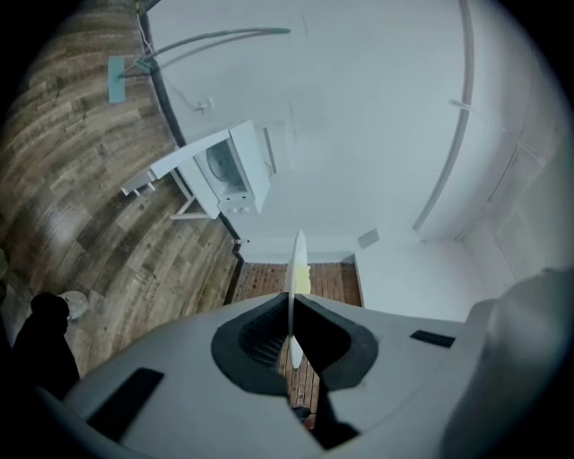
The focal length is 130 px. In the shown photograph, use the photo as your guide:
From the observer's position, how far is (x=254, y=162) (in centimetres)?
65.1

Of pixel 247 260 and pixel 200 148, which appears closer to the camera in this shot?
pixel 200 148

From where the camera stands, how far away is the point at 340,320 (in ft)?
0.208

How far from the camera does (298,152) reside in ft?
2.585

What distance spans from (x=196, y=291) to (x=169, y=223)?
0.607 meters

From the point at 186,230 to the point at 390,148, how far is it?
1.569 m

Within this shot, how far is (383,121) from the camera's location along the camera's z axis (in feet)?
1.851

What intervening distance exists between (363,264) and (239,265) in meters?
1.372

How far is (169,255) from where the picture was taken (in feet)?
2.502

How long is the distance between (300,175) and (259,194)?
13.70 inches

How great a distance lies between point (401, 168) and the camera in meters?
0.749

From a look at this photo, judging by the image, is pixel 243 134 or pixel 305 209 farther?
pixel 305 209

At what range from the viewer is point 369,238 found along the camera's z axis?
124.4 cm

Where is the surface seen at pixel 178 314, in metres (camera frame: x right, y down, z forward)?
(-0.812, 0.643, 0.750)

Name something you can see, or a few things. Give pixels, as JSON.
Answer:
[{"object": "plate", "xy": [297, 261]}, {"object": "microwave", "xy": [236, 165]}]

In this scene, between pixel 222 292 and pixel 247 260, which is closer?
pixel 222 292

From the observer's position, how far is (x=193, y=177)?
534 mm

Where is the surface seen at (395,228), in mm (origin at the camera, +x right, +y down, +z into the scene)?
(1126, -6, 1197)
